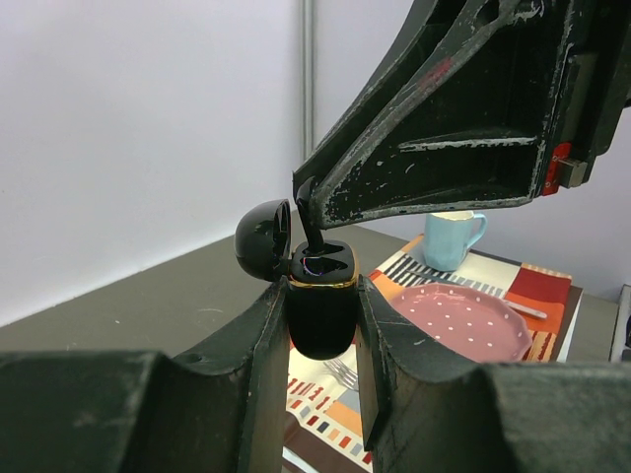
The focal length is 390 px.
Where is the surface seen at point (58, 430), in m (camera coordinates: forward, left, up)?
(0.030, 0.021, -0.015)

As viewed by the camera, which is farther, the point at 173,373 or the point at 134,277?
the point at 134,277

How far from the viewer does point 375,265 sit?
742mm

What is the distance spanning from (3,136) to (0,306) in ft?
0.840

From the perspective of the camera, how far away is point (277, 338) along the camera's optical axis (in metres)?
0.099

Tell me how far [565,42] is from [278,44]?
85.9 cm

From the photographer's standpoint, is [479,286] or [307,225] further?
[479,286]

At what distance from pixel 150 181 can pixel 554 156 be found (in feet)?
2.344

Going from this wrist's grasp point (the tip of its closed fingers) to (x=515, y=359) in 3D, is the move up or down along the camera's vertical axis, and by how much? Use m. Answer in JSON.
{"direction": "down", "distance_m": 0.137}

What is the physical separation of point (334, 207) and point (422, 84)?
4.8cm

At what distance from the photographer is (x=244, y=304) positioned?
62.3cm

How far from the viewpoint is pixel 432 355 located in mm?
77

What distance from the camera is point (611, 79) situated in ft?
0.387

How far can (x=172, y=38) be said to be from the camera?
0.679m

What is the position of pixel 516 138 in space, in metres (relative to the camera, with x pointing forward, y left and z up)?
(0.128, -0.066, 0.033)

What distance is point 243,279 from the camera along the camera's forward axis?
2.274 ft

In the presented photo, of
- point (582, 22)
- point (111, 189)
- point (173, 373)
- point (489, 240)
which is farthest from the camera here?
point (489, 240)

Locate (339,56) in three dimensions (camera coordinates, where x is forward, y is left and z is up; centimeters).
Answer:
(88.5, -4.4, 41.7)

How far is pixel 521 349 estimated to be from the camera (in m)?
0.505

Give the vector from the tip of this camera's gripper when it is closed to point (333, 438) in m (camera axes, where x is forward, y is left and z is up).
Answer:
(0.248, -0.013, -0.190)

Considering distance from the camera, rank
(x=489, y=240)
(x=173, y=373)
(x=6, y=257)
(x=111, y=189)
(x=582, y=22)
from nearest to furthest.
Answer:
1. (x=173, y=373)
2. (x=582, y=22)
3. (x=6, y=257)
4. (x=111, y=189)
5. (x=489, y=240)

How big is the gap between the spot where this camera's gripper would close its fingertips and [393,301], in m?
0.465

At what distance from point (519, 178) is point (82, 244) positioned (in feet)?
2.314

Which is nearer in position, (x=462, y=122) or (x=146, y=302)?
(x=462, y=122)

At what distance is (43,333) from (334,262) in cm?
59.9

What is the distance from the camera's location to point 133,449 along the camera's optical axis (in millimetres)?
35

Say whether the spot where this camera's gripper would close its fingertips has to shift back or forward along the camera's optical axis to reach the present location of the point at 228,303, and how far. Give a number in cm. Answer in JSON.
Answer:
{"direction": "forward", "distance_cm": 47.4}
